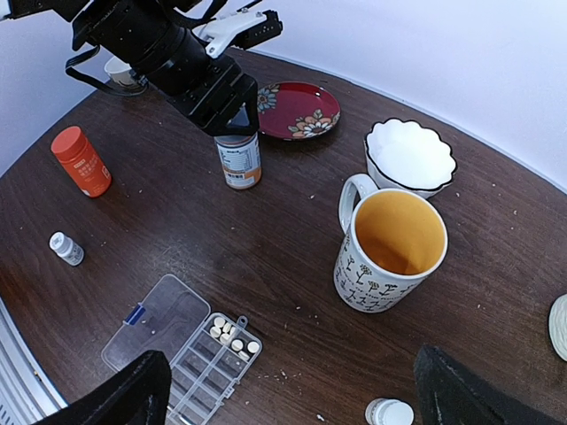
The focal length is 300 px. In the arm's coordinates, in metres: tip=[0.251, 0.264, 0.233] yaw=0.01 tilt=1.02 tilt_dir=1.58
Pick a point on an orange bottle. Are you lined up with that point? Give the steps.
Orange bottle: at (72, 146)
Going straight down, the gripper lands at: (293, 385)
Error right in the image ~ -0.289 m
Error up in the image ~ 0.248 m
Image right, in the arm's axes = (cos(yaw), sin(yaw)) = (cos(0.01), sin(0.01)) = (1.000, 0.010)
Image up, in the arm's axes = (-sin(yaw), cos(yaw)) = (-0.010, 1.000)
Move = error right * image right + error up * image up = -0.289 * (1.000, 0.010) + 0.248 * (-0.010, 1.000) = (-0.291, 0.245) m
Target = tip + move = (0.251, 0.264) + (-0.291, 0.245) = (-0.040, 0.509) m
Distance to move = sqrt((-0.291)**2 + 0.245**2) = 0.380 m
Lined up (within 0.02 m)? 0.380 >= 0.02, so no
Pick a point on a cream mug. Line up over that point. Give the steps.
Cream mug: at (394, 243)
Going straight down, the gripper lands at: (293, 385)
Error right in the image ~ 0.110 m
Error up in the image ~ 0.138 m
Image right, in the arm's axes = (cos(yaw), sin(yaw)) = (cos(0.01), sin(0.01)) = (1.000, 0.010)
Image up, in the arm's axes = (-sin(yaw), cos(yaw)) = (-0.010, 1.000)
Move = error right * image right + error up * image up = 0.110 * (1.000, 0.010) + 0.138 * (-0.010, 1.000) = (0.109, 0.139) m
Target = tip + move = (0.251, 0.264) + (0.109, 0.139) = (0.360, 0.403) m
Distance to move = sqrt(0.109**2 + 0.139**2) = 0.177 m
Lined up before moving (within 0.02 m)? 0.177 >= 0.02, so no
